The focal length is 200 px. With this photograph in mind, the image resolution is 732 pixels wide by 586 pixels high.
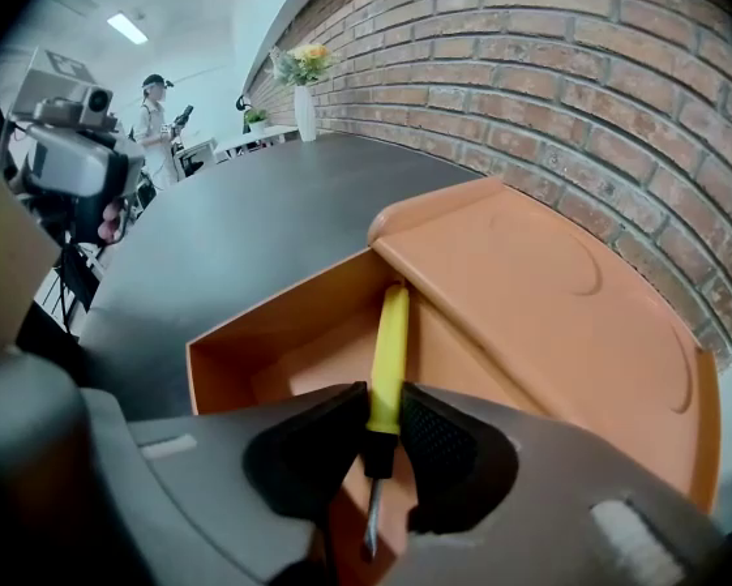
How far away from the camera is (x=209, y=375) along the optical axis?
0.294ft

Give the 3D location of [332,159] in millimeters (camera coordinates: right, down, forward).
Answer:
(-90, -332, 440)

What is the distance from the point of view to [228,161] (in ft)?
2.091

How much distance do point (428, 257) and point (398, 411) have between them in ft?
0.287

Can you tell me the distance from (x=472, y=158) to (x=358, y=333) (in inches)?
17.64

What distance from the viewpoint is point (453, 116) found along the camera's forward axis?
0.324 m

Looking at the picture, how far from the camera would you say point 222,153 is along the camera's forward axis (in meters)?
1.110

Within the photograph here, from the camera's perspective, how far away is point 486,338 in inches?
2.71

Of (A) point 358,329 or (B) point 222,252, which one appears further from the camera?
(B) point 222,252

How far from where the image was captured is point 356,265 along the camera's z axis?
0.114 m

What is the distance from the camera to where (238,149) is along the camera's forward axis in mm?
1148

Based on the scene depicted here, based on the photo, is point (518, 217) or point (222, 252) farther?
point (222, 252)

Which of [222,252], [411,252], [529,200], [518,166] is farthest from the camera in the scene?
[518,166]

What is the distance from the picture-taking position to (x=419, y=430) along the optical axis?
0.081 metres

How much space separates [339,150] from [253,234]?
416 millimetres

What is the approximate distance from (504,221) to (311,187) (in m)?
0.330

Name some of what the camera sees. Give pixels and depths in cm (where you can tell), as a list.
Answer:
- screwdriver [385,351]: 11.6 cm
- person [161,112]

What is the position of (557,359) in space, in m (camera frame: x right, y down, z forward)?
(0.078, 0.028, 0.058)
